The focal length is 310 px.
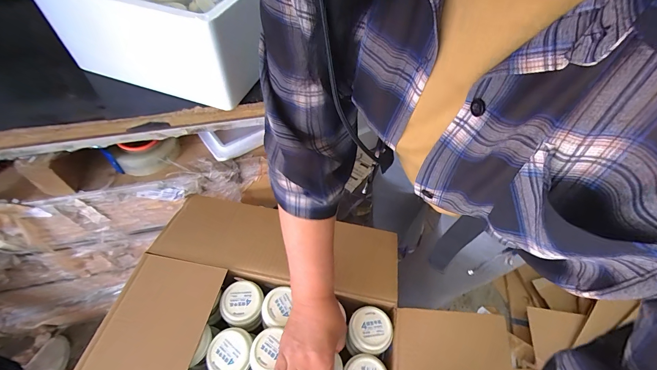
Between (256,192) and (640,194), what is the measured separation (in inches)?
26.23

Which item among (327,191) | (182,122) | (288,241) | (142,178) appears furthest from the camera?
(142,178)

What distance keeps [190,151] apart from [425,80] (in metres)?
0.56

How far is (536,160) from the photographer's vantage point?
19.3cm

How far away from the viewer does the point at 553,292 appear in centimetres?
112.9

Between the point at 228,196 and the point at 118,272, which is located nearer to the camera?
the point at 228,196

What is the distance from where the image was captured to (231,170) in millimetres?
631

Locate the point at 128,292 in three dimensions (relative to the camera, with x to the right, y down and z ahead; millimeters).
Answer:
(-319, 171, 489)

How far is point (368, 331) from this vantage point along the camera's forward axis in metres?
0.49

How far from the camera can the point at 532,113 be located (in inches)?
7.27

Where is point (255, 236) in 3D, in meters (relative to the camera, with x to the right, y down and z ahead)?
(-0.142, 0.098, 0.593)

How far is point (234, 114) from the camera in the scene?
0.57 m

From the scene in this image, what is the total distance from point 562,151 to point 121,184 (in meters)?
0.69

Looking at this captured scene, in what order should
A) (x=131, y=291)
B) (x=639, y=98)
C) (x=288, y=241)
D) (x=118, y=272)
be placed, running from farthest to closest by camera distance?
(x=118, y=272) → (x=131, y=291) → (x=288, y=241) → (x=639, y=98)

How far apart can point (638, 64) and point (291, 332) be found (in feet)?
1.40

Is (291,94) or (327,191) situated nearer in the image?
(291,94)

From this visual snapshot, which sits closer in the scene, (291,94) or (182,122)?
(291,94)

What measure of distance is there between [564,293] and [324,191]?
1.23 m

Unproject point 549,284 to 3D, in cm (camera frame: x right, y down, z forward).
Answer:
(82.3, 36.9, 114.2)

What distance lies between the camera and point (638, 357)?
0.665 feet

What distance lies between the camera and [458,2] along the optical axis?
0.19m

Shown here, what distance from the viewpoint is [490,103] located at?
0.677 ft

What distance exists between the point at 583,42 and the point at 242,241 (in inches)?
21.92
